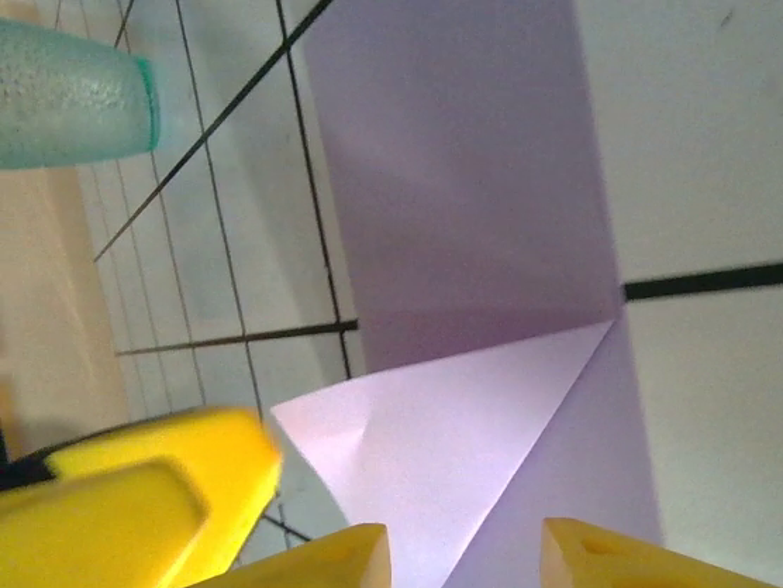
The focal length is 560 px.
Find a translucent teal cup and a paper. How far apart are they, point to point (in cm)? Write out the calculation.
Translucent teal cup: pixel (79, 105), depth ≈ 28.6 cm
Paper: pixel (493, 422), depth ≈ 14.7 cm
Gap across the image ≈ 25.0 cm
Depth gap = 28.6 − 14.7 = 13.9 cm
Total distance = √(gap across the image² + depth gap²) = √(25.0² + 13.9²) = 28.6 cm
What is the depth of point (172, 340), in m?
0.393
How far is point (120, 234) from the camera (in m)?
0.464
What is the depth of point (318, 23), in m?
0.174
